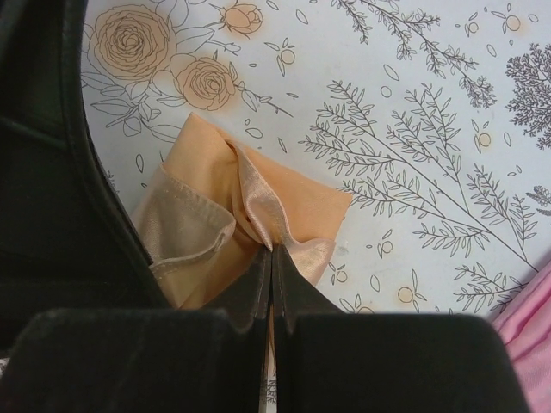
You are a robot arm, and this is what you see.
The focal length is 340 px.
**Question:** Estimate the distance between the camera and the point at (6, 166).
**Answer:** Around 7.7 cm

**Question:** Camera-to-point at (153, 159) range?
**Answer:** Around 16.2 cm

**Question:** Work out how far the point at (476, 246) is from the camera's viewpoint.
**Answer:** Around 18.1 cm

**Question:** Is it the point at (325, 31) or the point at (4, 164) that's farther from the camera?
**Answer:** The point at (325, 31)

**Question:** the point at (520, 32) further than 30 cm from cam
Yes or no?
**Answer:** No

**Question:** Distance from the point at (325, 31) to the point at (476, 246)?
**Answer:** Around 14.1 cm

